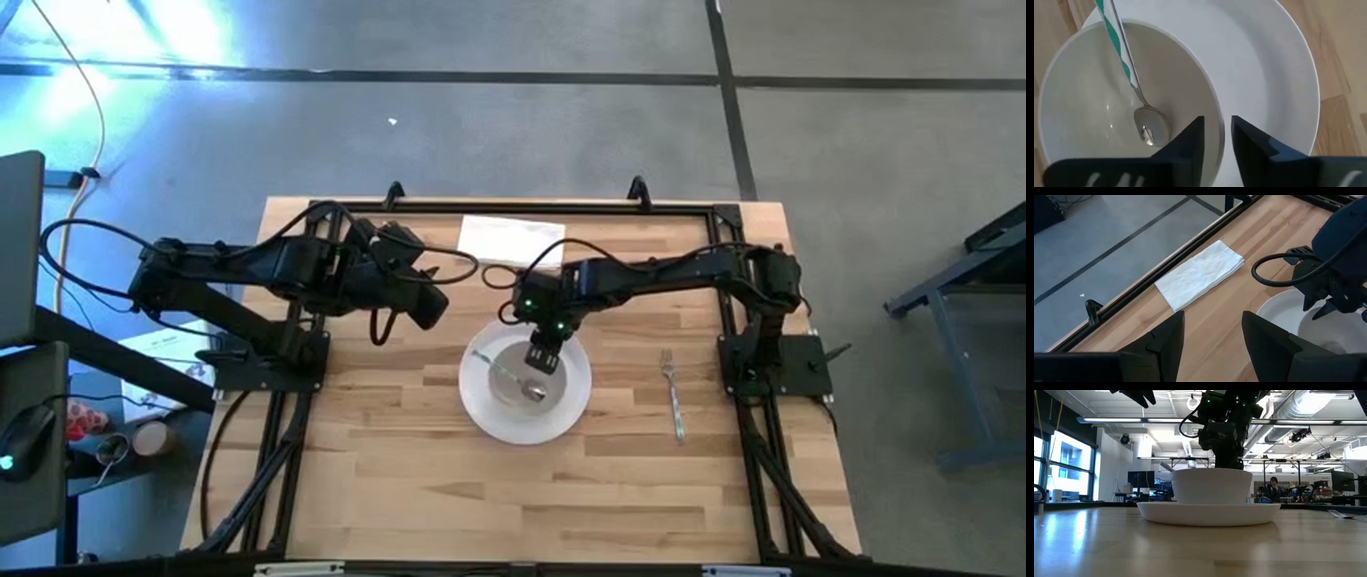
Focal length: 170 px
Straight-line range from the fingertips to the metal spoon near x=1149, y=124: 8.9 cm.
For the fingers to line up with the smaller white bowl near x=1080, y=93, the hand should shift 12.1 cm left.
Along the tool axis, the smaller white bowl near x=1080, y=93 sits beyond the tool tip by 4.6 cm.
